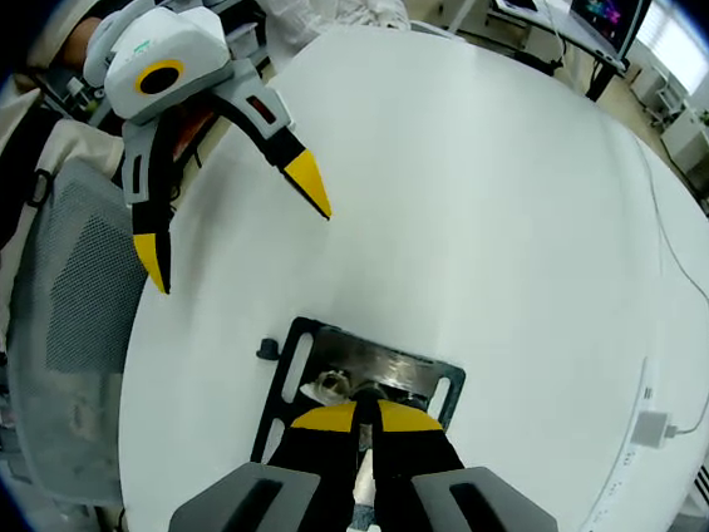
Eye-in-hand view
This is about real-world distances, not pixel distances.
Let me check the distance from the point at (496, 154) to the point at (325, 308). 23.1 cm
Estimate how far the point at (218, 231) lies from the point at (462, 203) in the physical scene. 22.8 cm
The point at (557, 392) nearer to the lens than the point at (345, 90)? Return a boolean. true
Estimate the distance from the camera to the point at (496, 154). 23.5 cm
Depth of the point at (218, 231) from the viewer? 23.2 cm
